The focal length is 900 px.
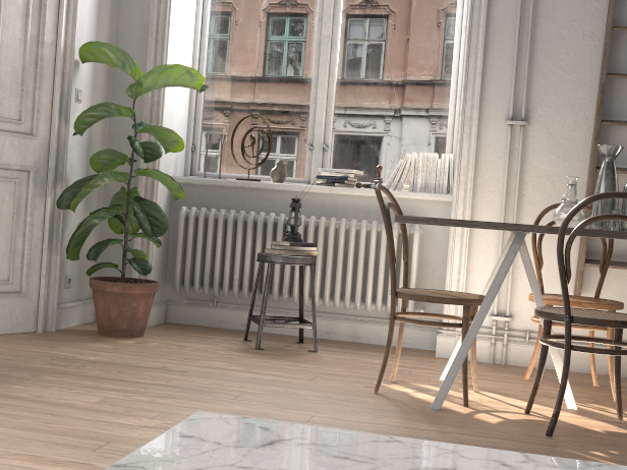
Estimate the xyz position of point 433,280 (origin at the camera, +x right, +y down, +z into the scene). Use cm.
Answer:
(72, 27, 549)

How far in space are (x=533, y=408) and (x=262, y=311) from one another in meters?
1.63

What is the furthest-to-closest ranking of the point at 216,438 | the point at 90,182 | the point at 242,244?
the point at 242,244, the point at 90,182, the point at 216,438

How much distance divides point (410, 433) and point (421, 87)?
3.00 metres

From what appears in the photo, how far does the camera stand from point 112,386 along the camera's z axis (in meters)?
3.64

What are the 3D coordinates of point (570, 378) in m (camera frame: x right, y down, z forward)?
(1.35, 0.76, 4.80)

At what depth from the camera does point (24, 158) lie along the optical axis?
15.6 feet

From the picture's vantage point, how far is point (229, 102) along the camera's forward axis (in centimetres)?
596

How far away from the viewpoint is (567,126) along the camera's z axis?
507cm

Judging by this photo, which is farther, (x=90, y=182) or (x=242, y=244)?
(x=242, y=244)

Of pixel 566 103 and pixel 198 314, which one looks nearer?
pixel 566 103

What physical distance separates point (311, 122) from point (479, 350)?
1814 mm

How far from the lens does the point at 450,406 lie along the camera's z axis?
3801 mm

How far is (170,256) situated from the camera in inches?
228

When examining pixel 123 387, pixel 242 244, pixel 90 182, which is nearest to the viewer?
pixel 123 387

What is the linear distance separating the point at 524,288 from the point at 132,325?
7.21 feet

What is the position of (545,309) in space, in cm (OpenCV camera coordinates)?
(92, 30, 365)

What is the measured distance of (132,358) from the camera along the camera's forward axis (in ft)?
14.2

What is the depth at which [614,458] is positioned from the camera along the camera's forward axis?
3136mm

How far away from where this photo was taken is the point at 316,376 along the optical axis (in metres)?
4.24

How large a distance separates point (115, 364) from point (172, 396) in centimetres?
68

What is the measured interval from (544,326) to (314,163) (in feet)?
7.96
